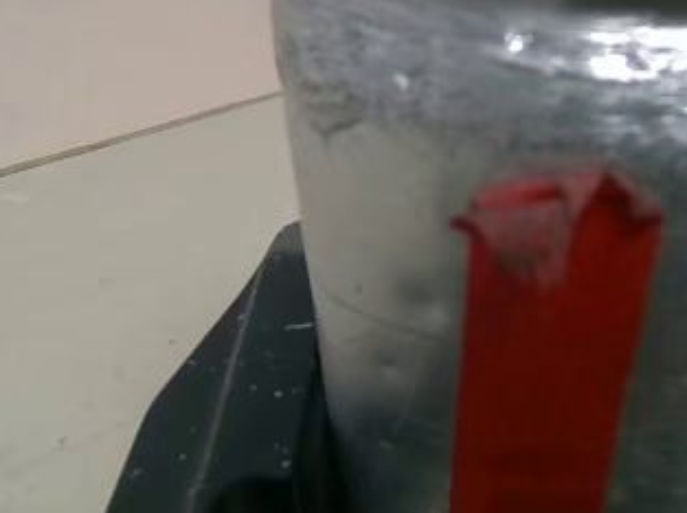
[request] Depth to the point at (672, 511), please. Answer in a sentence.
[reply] From the lens, the point at (672, 511) is about 5.7 cm away.
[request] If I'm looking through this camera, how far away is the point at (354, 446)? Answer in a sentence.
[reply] The range from the camera to the point at (354, 446) is 6.4 cm.
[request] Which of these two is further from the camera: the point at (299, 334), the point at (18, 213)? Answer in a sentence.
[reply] As for the point at (299, 334) and the point at (18, 213), the farther away is the point at (18, 213).
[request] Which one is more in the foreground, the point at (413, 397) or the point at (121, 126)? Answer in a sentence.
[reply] Weighing the point at (413, 397) against the point at (121, 126) for camera distance, the nearer is the point at (413, 397).
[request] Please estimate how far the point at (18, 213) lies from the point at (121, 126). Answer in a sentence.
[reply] Going straight from the point at (18, 213) to the point at (121, 126) covers 4.3 cm.
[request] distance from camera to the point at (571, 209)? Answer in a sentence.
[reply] From the lens, the point at (571, 209) is about 5.2 cm away.
